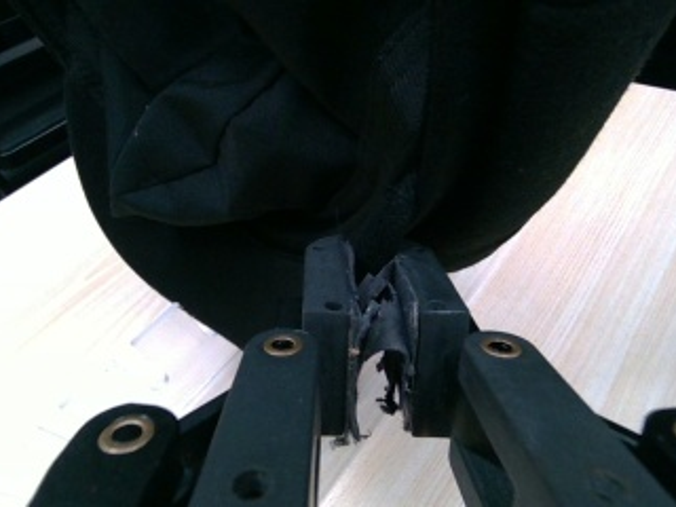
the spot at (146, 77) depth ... 14.1 centimetres.
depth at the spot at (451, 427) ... 8.3 centimetres.
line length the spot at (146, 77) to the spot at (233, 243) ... 7.0 centimetres.
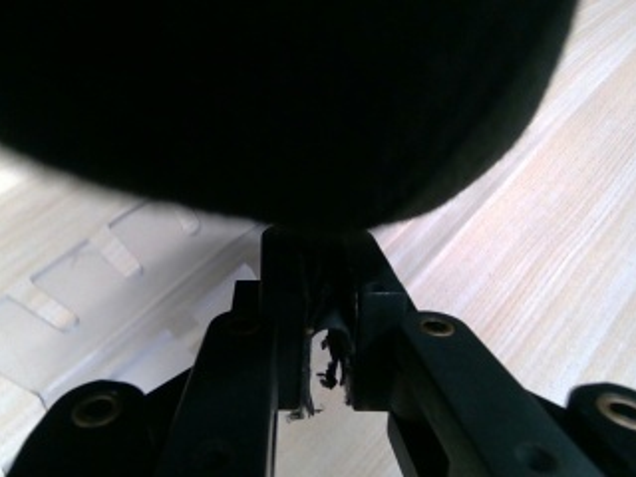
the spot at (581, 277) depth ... 23.7 centimetres.
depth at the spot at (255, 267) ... 24.8 centimetres.
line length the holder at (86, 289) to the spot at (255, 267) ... 9.1 centimetres.
